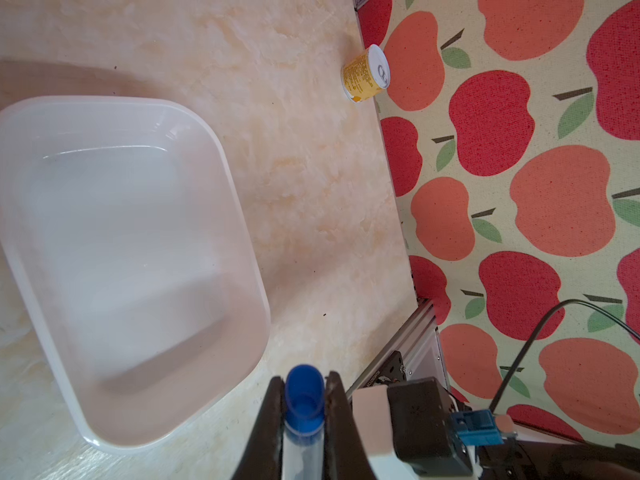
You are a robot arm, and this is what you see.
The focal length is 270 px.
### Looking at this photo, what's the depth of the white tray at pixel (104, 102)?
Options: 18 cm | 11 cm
18 cm

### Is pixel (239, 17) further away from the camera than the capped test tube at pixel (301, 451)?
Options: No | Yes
Yes

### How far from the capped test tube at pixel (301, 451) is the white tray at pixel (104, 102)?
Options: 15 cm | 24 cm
24 cm

